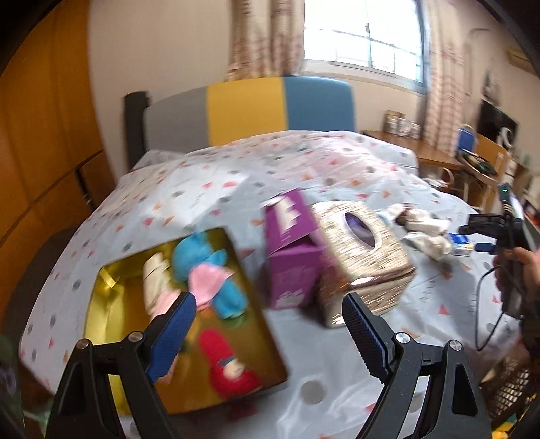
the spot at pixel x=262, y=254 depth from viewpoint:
38.3 centimetres
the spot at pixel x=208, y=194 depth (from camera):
55.6 centimetres
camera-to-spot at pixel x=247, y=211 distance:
49.3 centimetres
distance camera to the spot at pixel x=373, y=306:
23.3 centimetres
